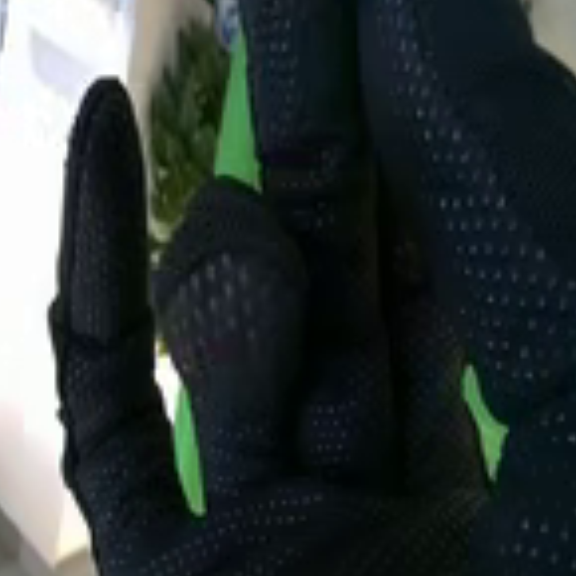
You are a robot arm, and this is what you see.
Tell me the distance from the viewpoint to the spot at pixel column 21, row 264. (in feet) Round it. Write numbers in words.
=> Eleven feet.
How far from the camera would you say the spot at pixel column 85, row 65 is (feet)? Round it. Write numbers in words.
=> Ten feet.
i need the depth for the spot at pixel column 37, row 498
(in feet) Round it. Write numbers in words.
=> Eleven feet.
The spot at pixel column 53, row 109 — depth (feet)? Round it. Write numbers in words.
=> Eleven feet.
